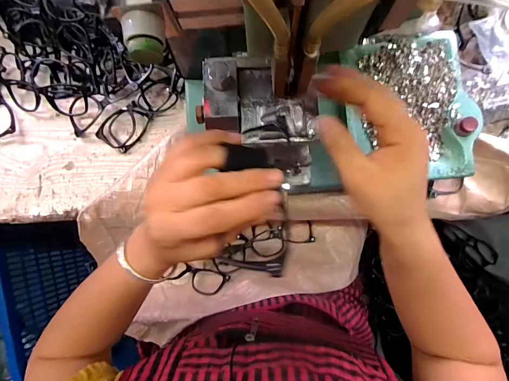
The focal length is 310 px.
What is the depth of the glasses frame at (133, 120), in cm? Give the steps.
Opposite edges: (107, 144), (176, 84)
Real size: about 13.9 cm
Apparent size = sqrt((176 - 107)^2 + (144 - 84)^2) = 91 px
Distance = focal length * real size / apparent size = 310 * 13.9 / 91 = 47.4 cm
